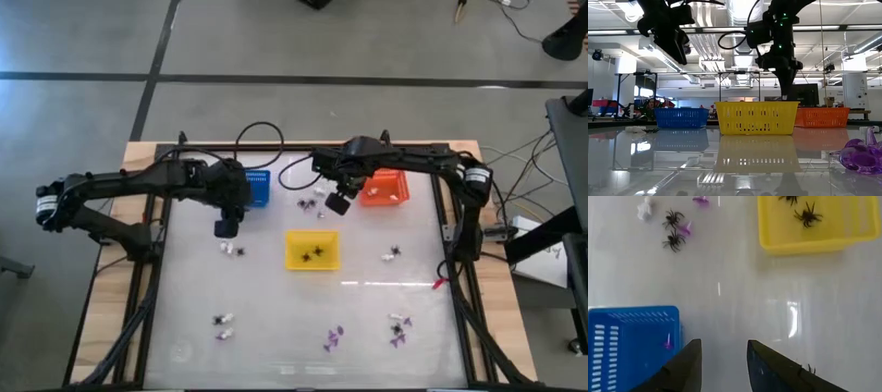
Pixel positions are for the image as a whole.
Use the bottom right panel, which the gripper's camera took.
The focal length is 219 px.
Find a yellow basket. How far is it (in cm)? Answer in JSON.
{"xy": [817, 228], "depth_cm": 26.8}
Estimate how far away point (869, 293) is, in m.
0.251
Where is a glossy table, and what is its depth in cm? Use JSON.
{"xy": [723, 275], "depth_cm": 28.8}
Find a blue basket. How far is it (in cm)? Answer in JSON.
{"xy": [633, 346], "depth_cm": 29.6}
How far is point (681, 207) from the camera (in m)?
0.312
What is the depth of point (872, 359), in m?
0.242
